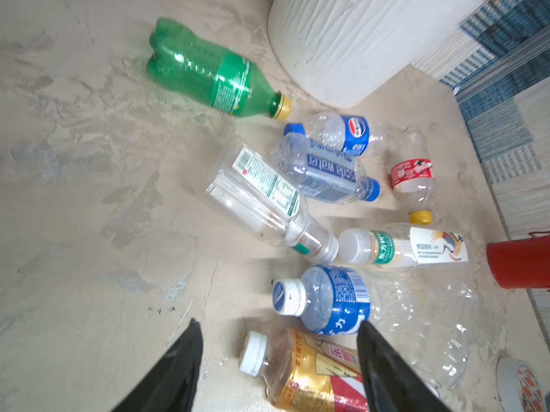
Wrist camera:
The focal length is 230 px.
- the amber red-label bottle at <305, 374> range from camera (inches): 7.6
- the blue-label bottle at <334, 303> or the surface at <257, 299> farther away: surface at <257, 299>
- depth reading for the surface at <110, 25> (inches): 10.1
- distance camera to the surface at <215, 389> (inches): 8.2
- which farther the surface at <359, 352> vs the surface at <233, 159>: surface at <233, 159>
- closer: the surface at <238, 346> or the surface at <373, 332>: surface at <373, 332>
